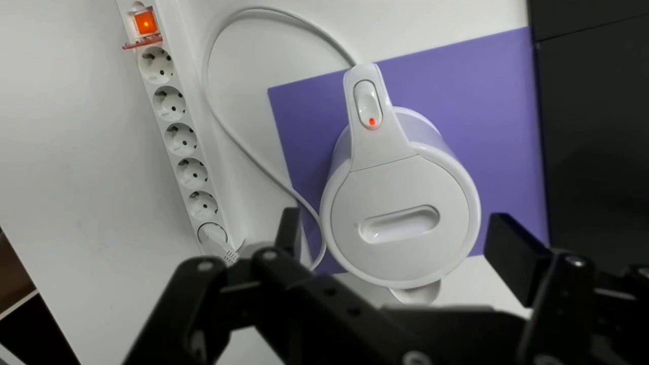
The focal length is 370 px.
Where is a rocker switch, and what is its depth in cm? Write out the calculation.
Location: (366, 99)
Endpoints: (361, 81), (374, 129)
Apparent span = √((374 - 361)² + (129 - 81)²) = 50 px
Real span ≈ 3.6 cm
Distance = focal length · real span / apparent span = 370 · 3.6 / 50 = 26.6 cm
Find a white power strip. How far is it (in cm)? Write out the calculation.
Location: (180, 137)
Endpoints: (161, 135), (212, 118)
Apparent span = √((212 - 161)² + (135 - 118)²) = 54 px
Real span ≈ 6.2 cm
Distance = focal length · real span / apparent span = 370 · 6.2 / 54 = 42.5 cm
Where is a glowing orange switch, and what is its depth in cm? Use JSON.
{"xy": [146, 23], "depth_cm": 40.1}
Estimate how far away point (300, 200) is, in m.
0.476
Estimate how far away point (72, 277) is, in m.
0.565
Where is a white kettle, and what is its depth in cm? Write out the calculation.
Location: (400, 188)
Endpoints: (332, 167), (478, 194)
Apparent span = √((478 - 332)² + (194 - 167)²) = 148 px
Real span ≈ 11.0 cm
Distance = focal length · real span / apparent span = 370 · 11.0 / 148 = 27.5 cm
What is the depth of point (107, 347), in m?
0.600
